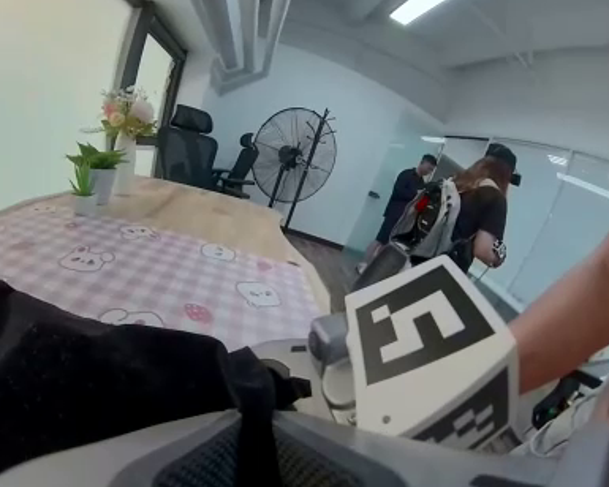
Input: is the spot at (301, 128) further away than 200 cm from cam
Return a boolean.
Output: True
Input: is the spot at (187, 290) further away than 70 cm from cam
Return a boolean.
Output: False
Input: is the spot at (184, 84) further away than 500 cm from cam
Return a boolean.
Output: False
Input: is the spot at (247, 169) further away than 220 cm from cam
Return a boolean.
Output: True
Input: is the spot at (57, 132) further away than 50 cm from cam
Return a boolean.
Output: True
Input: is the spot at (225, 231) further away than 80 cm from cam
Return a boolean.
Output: False
